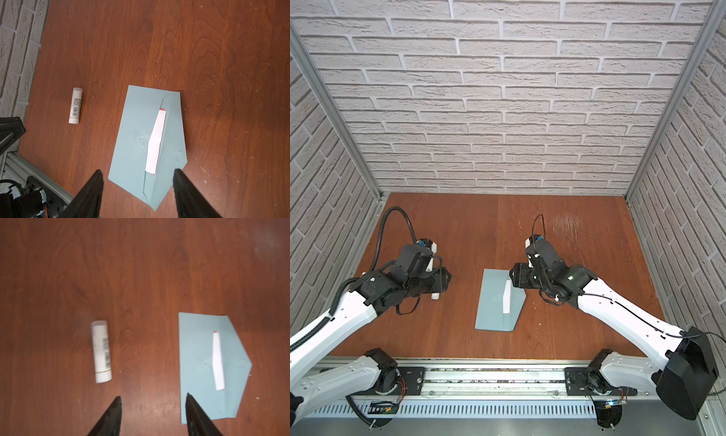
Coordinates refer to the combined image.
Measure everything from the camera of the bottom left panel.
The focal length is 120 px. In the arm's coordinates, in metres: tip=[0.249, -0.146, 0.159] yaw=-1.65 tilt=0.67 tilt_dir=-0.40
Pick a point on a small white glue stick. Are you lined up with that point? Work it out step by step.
Small white glue stick: at (101, 352)
Going straight down, the gripper lands at: (134, 373)
Offset right in the image ≈ -0.059 m
Offset up in the image ≈ 0.037 m
Image right, in the arm's axes = (cos(yaw), sin(yaw)) = (cos(-1.65), sin(-1.65)) = (-0.079, -0.997)
Image up, in the arm's axes = (-sin(yaw), cos(yaw)) = (0.997, -0.079)
Move = offset right × image right + offset up × image up = -0.059 × (-0.079, -0.997) + 0.037 × (0.997, -0.079) = (0.042, 0.056) m
Target = tip + move = (0.249, -0.146) + (0.042, 0.056) = (0.291, -0.090) m
Distance to move = √(0.042² + 0.056²) = 0.070 m
Lined up (within 0.02 m)? 0.070 ≥ 0.02, so no
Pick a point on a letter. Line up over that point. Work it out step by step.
Letter: at (197, 363)
Going straight down, the gripper lands at: (134, 373)
Offset right in the image ≈ 0.142 m
Offset up in the image ≈ 0.012 m
Image right, in the arm's axes = (cos(yaw), sin(yaw)) = (cos(-1.65), sin(-1.65)) = (-0.079, -0.997)
Image up, in the arm's axes = (-sin(yaw), cos(yaw)) = (0.997, -0.079)
Move = offset right × image right + offset up × image up = 0.142 × (-0.079, -0.997) + 0.012 × (0.997, -0.079) = (0.001, -0.143) m
Target = tip + move = (0.249, -0.146) + (0.001, -0.143) = (0.250, -0.289) m
Distance to move = √(0.001² + (-0.143)²) = 0.143 m
Lined up to begin with (within 0.02 m)? 0.143 ≥ 0.02, so no
